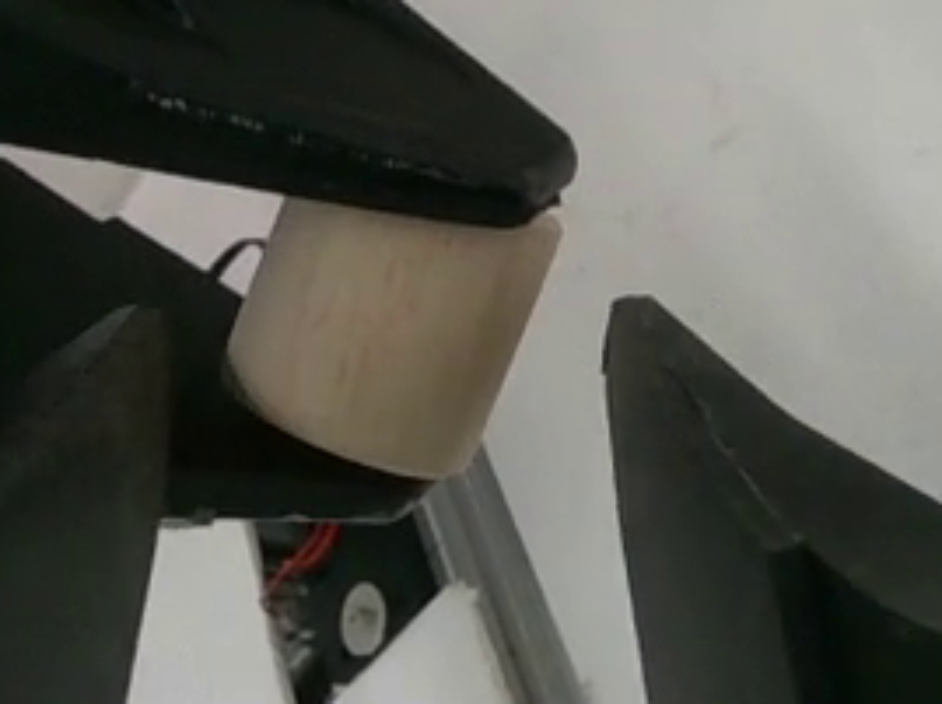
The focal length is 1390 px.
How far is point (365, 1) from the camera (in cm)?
14.3
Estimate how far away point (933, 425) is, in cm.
41.1
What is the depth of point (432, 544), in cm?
57.3
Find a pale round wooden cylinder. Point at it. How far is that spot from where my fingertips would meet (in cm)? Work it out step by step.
Where the fingertips would meet: at (389, 329), depth: about 14.9 cm
Pale round wooden cylinder: at (379, 323), depth: about 14.1 cm
Forward = object depth - fingertip depth = 14.1 - 14.9 = -0.8 cm
Right of the fingertips: about -0.1 cm
Down from the fingertips: about -0.2 cm
Straight-line distance = sqrt(forward^2 + right^2 + down^2) = sqrt((-0.8)^2 + (-0.1)^2 + (-0.2)^2) = 0.8 cm
